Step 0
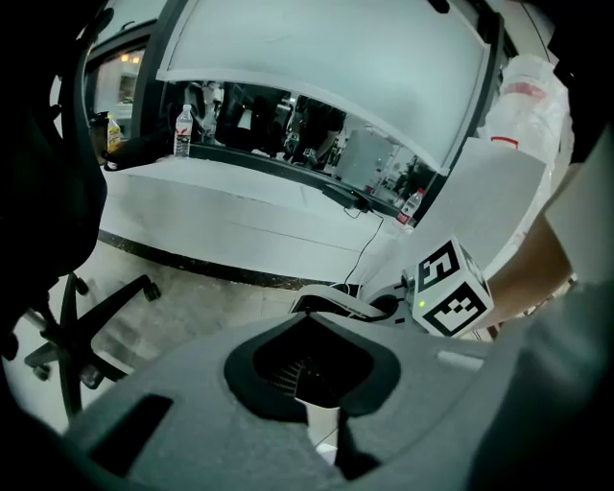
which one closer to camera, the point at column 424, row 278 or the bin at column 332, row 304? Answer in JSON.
{"value": "point at column 424, row 278"}
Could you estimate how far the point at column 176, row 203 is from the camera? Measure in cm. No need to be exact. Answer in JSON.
{"value_cm": 34}
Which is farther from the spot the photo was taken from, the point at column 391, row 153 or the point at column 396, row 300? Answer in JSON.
{"value": "point at column 391, row 153"}
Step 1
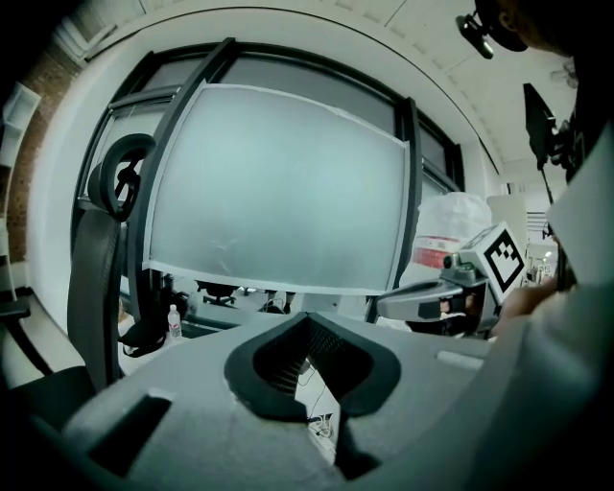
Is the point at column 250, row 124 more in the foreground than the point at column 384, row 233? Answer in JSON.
{"value": true}
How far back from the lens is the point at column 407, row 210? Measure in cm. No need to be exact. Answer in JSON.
{"value_cm": 95}
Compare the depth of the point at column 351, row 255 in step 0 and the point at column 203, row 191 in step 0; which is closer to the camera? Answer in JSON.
{"value": "point at column 203, row 191 in step 0"}
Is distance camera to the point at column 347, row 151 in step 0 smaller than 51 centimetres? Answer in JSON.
{"value": false}
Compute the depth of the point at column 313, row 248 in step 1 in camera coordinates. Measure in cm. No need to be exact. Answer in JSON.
{"value_cm": 84}
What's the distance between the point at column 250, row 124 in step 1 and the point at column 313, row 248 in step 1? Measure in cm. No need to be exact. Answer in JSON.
{"value_cm": 84}
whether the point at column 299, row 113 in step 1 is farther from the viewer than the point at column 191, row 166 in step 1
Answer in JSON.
{"value": true}
